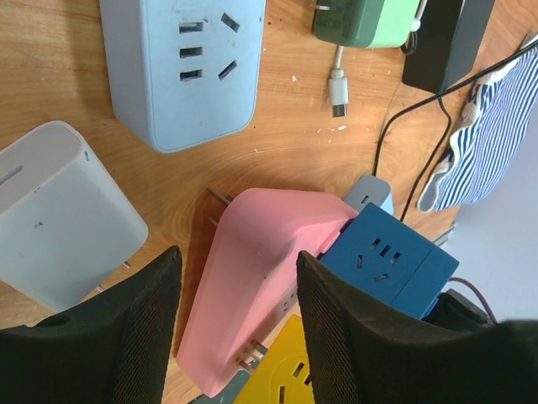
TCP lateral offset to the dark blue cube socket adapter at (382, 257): 0.08m to the right
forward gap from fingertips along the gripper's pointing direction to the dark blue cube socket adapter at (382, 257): 0.03m
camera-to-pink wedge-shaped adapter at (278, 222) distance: 0.15m
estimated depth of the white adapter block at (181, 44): 0.10m
